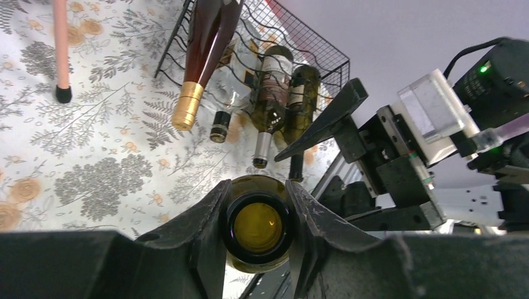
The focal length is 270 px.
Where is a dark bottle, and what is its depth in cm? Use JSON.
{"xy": [254, 219], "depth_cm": 11.1}
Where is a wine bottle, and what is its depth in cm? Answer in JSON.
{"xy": [276, 70], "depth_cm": 57.5}
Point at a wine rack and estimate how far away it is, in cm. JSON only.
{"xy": [283, 30], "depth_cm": 75.2}
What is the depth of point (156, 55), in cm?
50.9
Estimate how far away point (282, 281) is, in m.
0.535
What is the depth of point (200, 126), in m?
0.523
